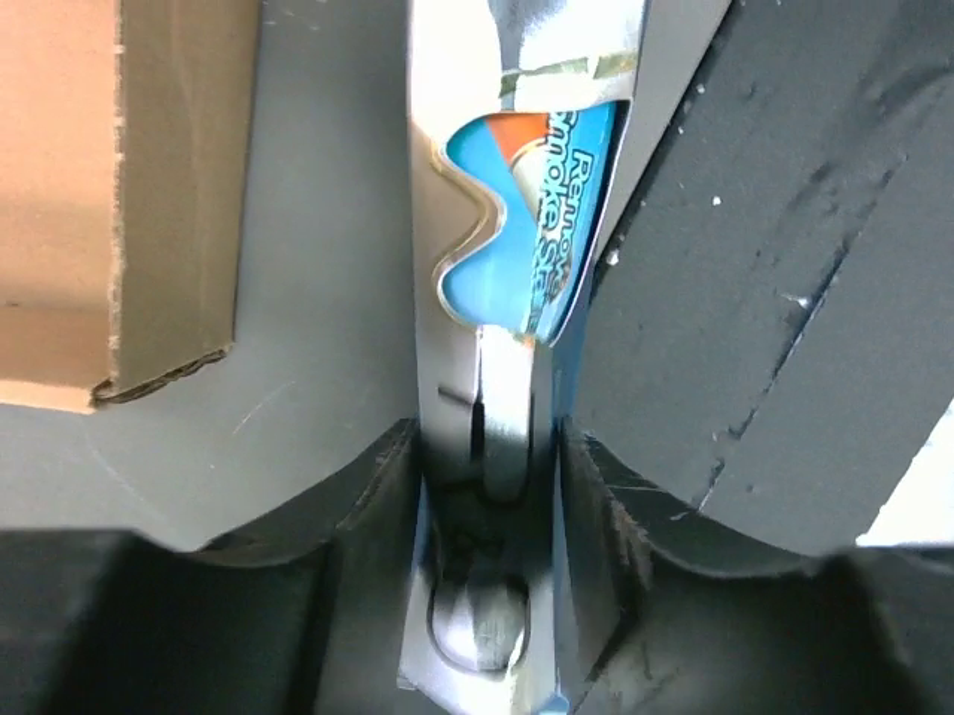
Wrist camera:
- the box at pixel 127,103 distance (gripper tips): 10.3 cm
